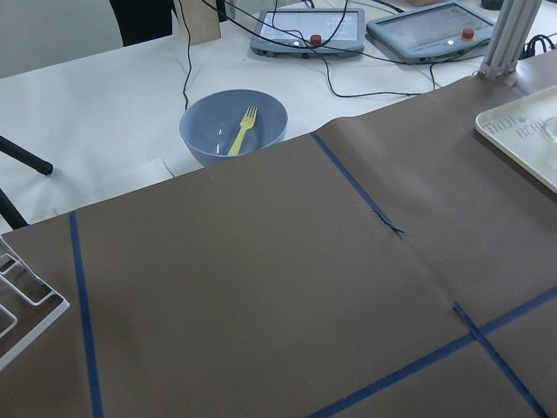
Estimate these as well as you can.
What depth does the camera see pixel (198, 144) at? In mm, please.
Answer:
745
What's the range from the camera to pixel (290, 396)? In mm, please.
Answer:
416
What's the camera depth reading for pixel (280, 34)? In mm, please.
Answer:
1064
